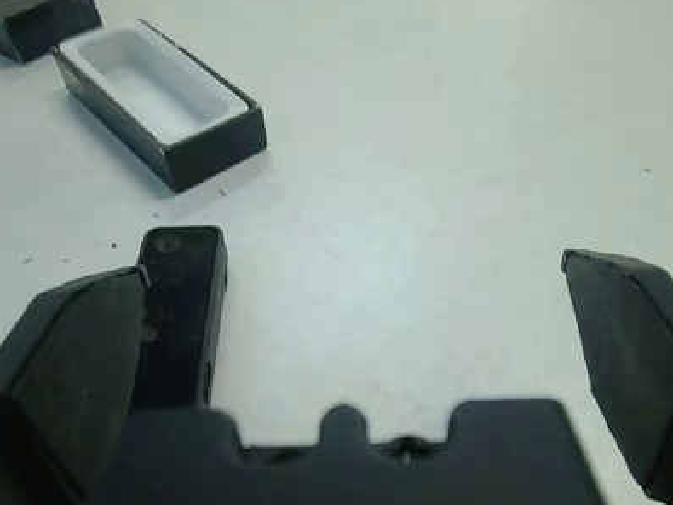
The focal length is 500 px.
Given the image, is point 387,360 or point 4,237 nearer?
point 387,360

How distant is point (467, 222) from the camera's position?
20.4cm

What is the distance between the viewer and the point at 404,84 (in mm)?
272

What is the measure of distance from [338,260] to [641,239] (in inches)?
4.72

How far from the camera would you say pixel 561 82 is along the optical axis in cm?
27.2

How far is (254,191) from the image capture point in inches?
8.63

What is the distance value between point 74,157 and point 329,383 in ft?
0.530

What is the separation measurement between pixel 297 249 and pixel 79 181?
0.103 m

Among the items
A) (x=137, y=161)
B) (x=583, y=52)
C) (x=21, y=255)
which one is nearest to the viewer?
(x=21, y=255)

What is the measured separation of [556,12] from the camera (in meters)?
0.328

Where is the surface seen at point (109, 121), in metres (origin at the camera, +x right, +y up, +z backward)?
(-0.104, 0.060, -0.243)

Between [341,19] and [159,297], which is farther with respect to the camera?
[341,19]

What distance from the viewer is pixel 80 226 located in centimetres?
20.6

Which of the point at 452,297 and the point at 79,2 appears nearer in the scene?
the point at 452,297

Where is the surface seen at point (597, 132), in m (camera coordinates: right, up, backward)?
(0.125, 0.057, -0.242)

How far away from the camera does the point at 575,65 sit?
0.929 ft

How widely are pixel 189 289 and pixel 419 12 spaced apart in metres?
0.250

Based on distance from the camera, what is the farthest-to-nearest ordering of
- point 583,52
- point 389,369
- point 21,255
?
point 583,52 → point 21,255 → point 389,369

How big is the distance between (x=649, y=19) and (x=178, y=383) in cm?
35.4

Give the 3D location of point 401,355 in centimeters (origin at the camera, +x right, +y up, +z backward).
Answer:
(2.1, -3.4, -16.4)

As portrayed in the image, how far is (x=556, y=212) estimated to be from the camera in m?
0.207

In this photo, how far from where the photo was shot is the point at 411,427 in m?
0.148
